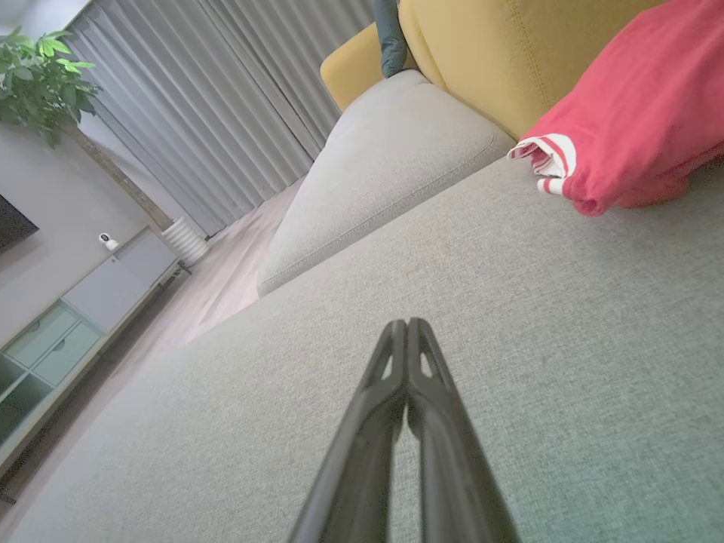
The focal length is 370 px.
The distance separating the point at 297,437 and the cabinet at 34,340 is roughly 248.6 centimeters.
The point at 177,243 lies at roughly 350.1 centimeters from the camera.
The plant at 34,83 lies at roughly 280.0 centimeters from the camera.
